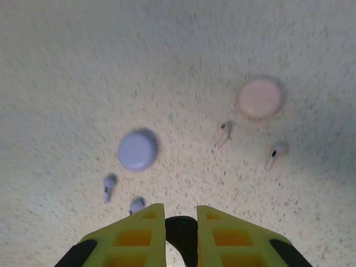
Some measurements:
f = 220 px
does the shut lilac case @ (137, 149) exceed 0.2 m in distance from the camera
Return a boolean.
True
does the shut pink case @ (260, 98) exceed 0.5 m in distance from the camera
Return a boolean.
False
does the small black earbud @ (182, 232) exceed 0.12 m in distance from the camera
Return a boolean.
False
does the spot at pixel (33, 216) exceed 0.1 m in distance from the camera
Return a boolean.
True
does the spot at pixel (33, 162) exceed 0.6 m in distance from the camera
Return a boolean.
False
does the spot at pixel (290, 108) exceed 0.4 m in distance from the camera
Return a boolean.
False
